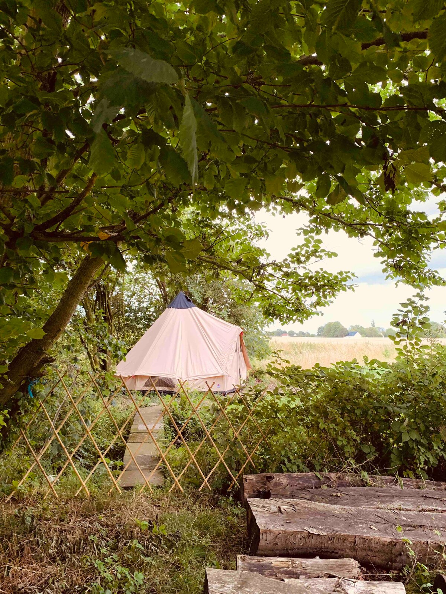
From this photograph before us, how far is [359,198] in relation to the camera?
765mm

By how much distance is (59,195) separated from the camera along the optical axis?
162cm

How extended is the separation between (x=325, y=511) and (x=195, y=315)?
501 centimetres

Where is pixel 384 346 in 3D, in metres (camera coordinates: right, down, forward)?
(3.17, 0.97, 6.97)

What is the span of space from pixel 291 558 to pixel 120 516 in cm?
128

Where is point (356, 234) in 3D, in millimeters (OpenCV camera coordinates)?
(1154, -541, 3076)

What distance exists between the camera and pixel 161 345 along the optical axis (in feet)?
22.0

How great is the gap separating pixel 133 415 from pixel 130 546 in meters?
3.00

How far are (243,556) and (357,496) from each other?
1047 millimetres

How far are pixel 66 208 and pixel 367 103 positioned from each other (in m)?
1.05

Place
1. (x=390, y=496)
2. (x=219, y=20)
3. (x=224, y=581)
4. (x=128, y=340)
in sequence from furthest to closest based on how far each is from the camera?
1. (x=128, y=340)
2. (x=390, y=496)
3. (x=224, y=581)
4. (x=219, y=20)

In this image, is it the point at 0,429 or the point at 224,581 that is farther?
the point at 0,429

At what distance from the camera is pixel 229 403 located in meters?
3.47

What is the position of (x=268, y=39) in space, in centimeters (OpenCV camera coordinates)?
(8, -43, 60)

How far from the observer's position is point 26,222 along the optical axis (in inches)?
41.9

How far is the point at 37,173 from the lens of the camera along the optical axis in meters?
1.27

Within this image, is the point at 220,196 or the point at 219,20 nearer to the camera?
the point at 219,20

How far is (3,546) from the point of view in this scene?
2213 millimetres

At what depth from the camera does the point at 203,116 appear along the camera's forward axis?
0.37 metres

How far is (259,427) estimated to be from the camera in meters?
3.28

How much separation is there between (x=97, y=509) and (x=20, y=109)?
2.88 metres

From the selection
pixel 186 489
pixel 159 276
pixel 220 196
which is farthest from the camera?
pixel 159 276

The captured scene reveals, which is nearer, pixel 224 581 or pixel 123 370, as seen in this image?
pixel 224 581
